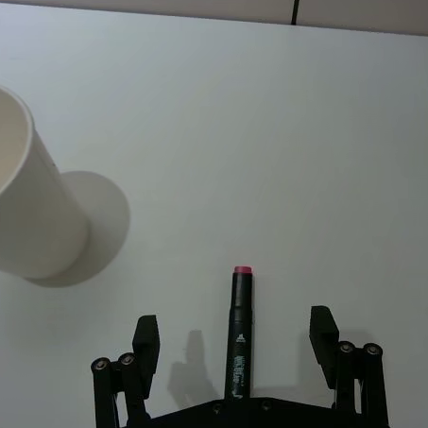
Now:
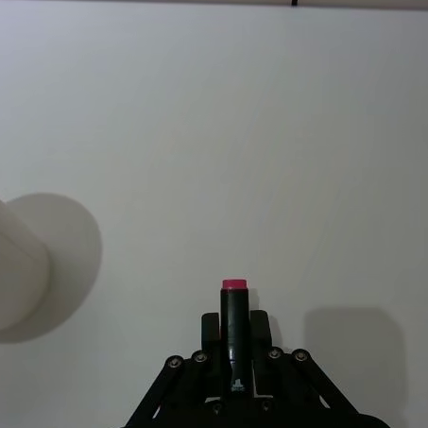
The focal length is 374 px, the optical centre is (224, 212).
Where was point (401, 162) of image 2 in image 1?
[380, 187]
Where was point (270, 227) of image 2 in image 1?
[281, 228]
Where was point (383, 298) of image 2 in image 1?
[362, 283]
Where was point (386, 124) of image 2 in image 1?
[371, 158]
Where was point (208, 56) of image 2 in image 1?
[239, 102]
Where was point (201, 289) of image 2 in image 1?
[228, 270]
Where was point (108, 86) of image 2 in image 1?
[163, 120]
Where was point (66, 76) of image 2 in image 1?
[131, 110]
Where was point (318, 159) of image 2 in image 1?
[319, 181]
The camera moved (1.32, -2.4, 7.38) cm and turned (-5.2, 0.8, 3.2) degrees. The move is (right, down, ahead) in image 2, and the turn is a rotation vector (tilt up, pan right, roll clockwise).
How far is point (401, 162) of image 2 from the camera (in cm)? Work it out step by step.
Same point in image 1: (380, 187)
Lens distortion: small
With the camera's turn undone = (380, 187) rotated by (5.2, -0.8, -3.2) degrees = (373, 144)
Disparity in x = 373 - 401 = -28 px
Pixels from centre = 373 - 224 = 149 px
Depth = (focal length * move right - pixels from centre * move ahead) / disparity = (374 * 1.32 - 149 * 7.38) / (-28) = (493.68 - 1099.62) / (-28) = -605.94 / (-28) = 21.6 cm
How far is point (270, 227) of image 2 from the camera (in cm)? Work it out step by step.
Same point in image 1: (281, 228)
Lens distortion: small
With the camera's turn undone = (281, 228) rotated by (5.2, -0.8, -3.2) degrees = (276, 191)
Disparity in y = 191 - 227 = -36 px
Pixels from centre = 191 - 212 = -21 px
Depth = (focal length * move down - pixels from centre * move ahead) / disparity = (374 * (-2.4) - (-21) * 7.38) / (-36) = (-897.6 - (-154.98)) / (-36) = -742.62 / (-36) = 20.6 cm
